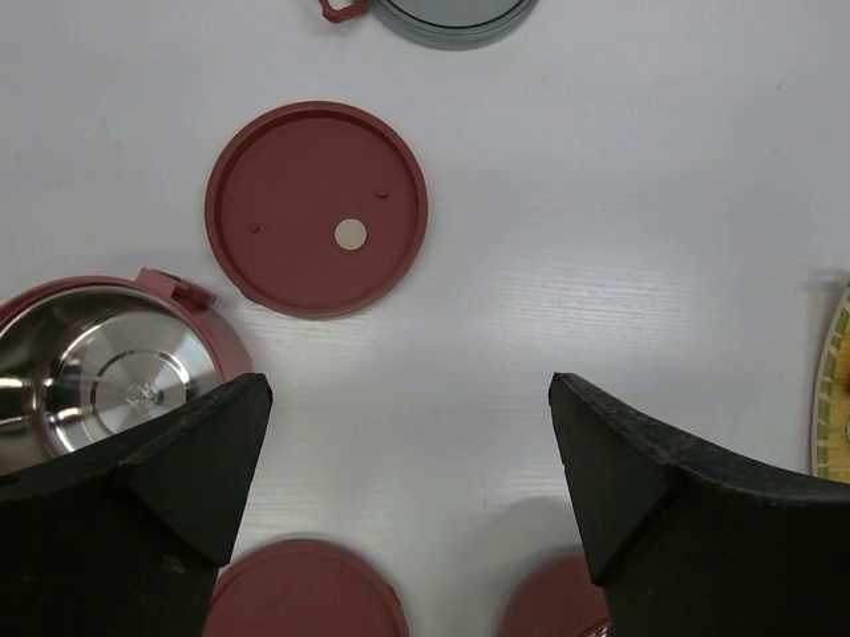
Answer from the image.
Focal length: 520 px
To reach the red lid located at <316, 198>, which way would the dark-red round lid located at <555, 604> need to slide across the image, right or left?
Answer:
Left.
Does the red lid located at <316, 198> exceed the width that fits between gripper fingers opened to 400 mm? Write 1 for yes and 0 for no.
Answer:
0
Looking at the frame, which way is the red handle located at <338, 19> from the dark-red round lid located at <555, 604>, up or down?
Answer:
Up.
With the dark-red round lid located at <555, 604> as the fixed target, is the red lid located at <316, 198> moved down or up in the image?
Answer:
Down.
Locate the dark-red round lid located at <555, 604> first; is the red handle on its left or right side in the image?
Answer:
Left.
